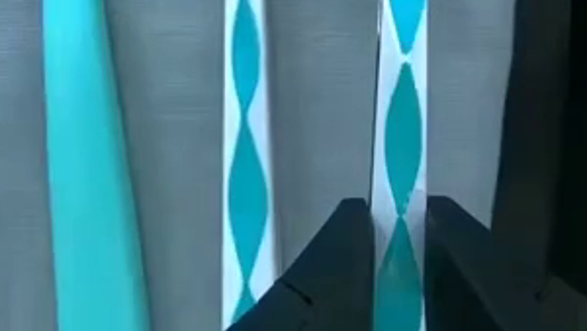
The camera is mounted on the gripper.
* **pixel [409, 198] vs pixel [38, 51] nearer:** Pixel [409, 198].
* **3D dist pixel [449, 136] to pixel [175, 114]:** 5.8 centimeters.
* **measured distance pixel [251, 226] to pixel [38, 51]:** 5.9 centimeters.
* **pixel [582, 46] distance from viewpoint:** 12.0 centimeters.
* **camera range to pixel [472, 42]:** 12.3 centimeters.
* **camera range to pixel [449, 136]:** 12.9 centimeters.
